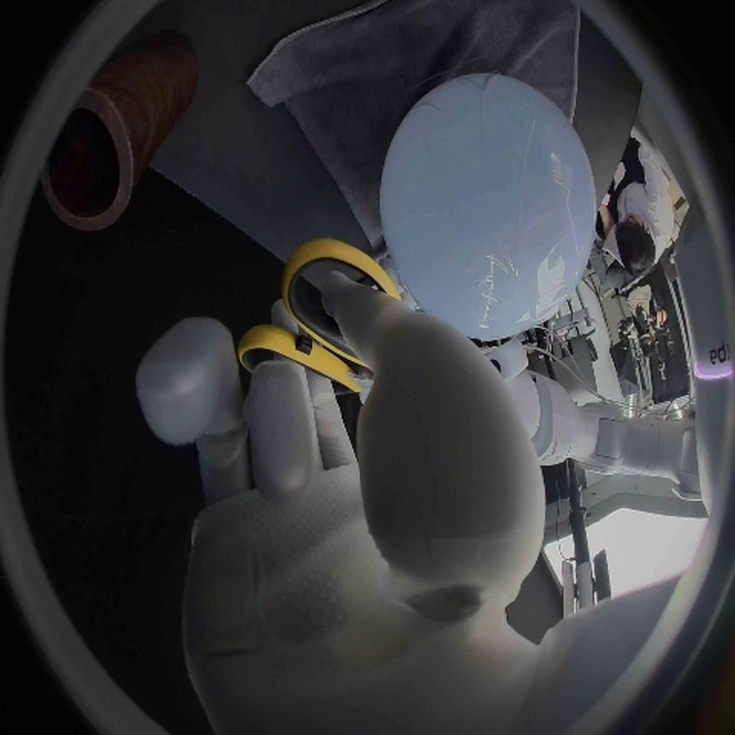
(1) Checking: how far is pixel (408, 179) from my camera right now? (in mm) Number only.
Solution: 112
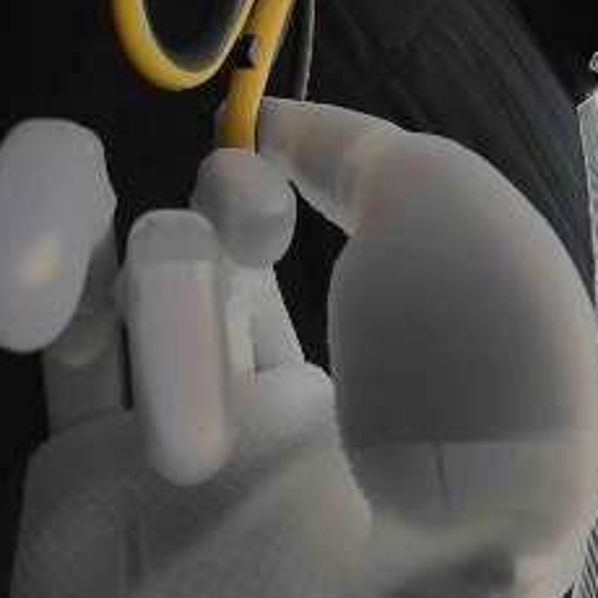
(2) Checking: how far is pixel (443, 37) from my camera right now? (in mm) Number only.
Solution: 1021
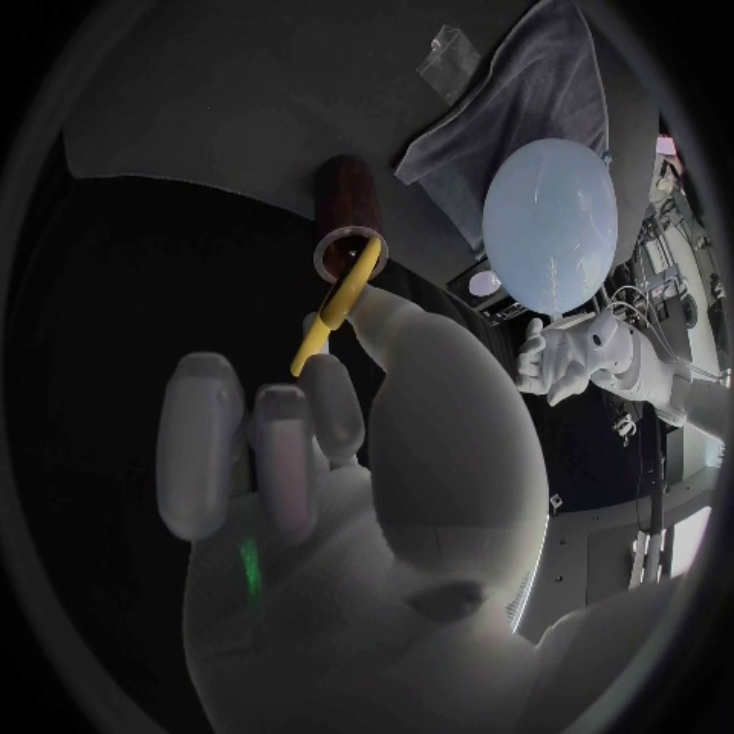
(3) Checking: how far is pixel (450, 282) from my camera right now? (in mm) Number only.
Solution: 468
